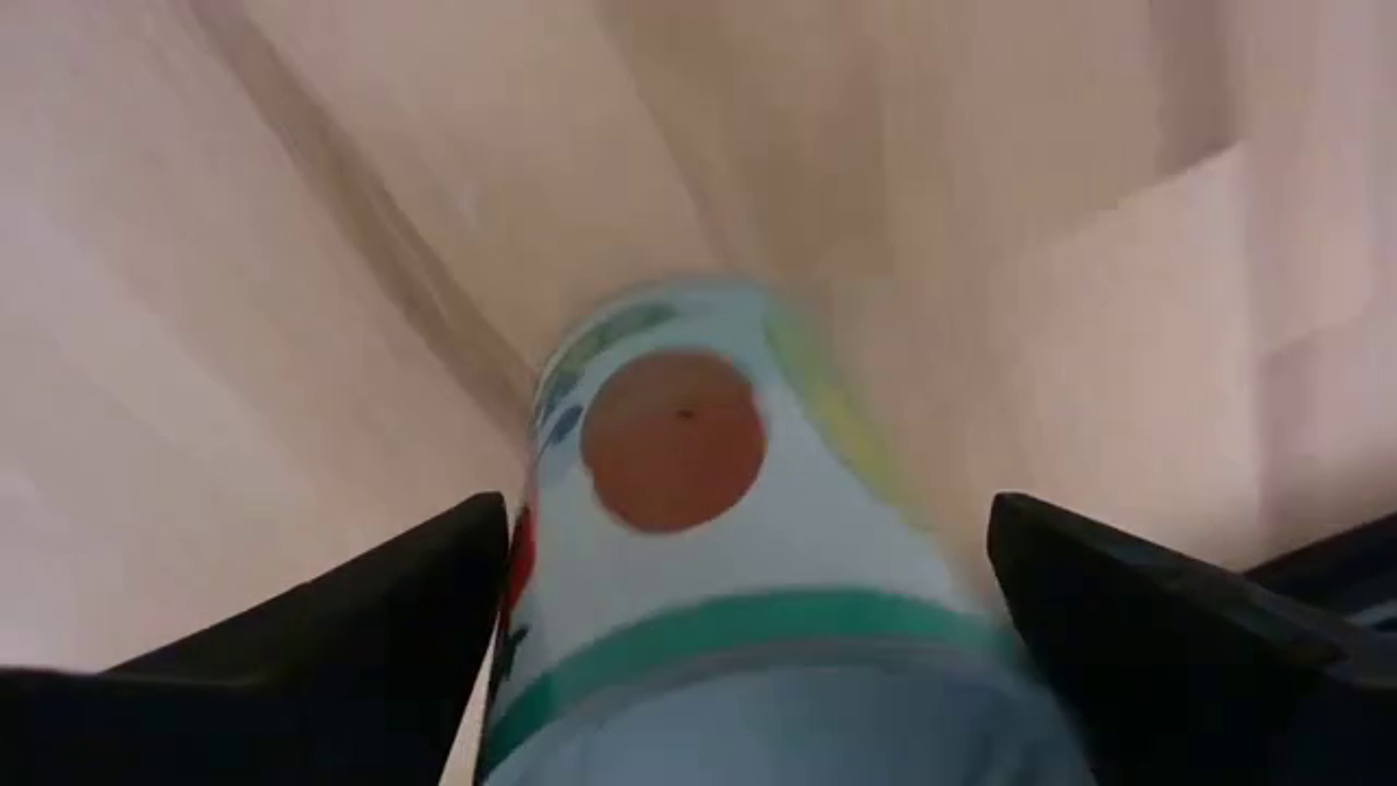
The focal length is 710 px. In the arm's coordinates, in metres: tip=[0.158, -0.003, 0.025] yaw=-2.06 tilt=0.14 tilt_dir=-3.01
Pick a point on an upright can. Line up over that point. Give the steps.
Upright can: at (721, 544)
Going straight down, the gripper lands at: (728, 394)
Offset right in the image: about -0.010 m
Offset up in the image: about 0.016 m (measured parallel to the ground, though from here the point appears below the landing spot)
Image right, in the arm's axes = (cos(yaw), sin(yaw)) = (cos(-2.06), sin(-2.06)) = (-0.470, -0.883)
Image up, in the arm's axes = (-sin(yaw), cos(yaw)) = (0.883, -0.470)
Move = offset right * image right + offset up * image up = -0.010 * (-0.470, -0.883) + 0.016 * (0.883, -0.470) = (0.019, 0.001) m
New position = tip + move = (0.158, -0.003) + (0.019, 0.001) = (0.177, -0.002) m
Length of the move = sqrt(0.019^2 + 0.001^2) = 0.019 m
Lined up before moving (within 0.02 m)? 0.019 < 0.02, so yes
